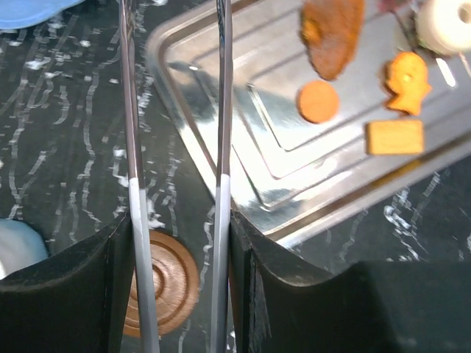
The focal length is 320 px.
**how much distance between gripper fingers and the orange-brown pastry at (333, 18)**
281 mm

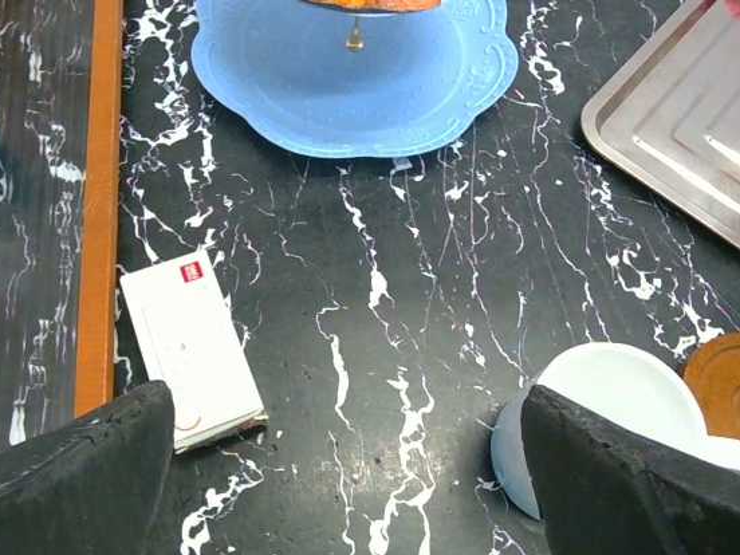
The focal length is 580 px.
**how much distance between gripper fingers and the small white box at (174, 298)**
228 mm

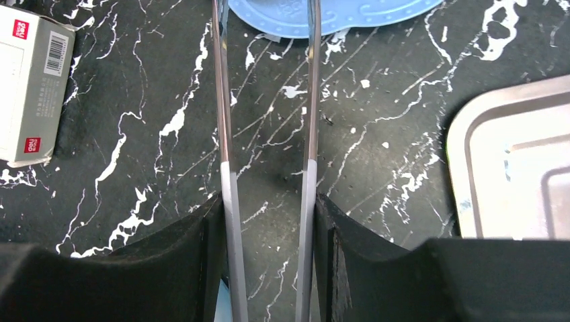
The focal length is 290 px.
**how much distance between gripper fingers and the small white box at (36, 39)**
213 mm

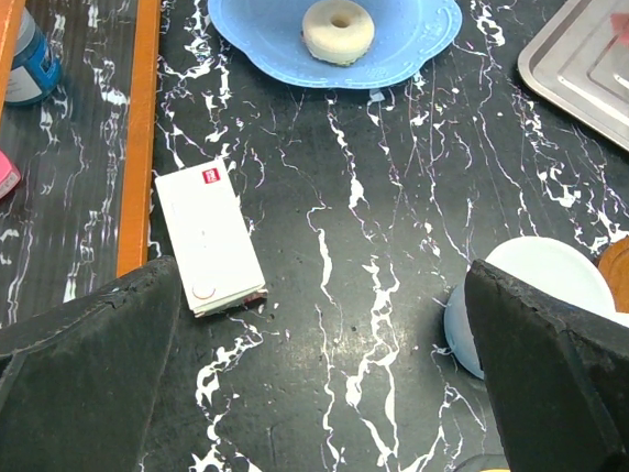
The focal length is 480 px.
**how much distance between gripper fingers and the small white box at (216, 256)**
211 mm

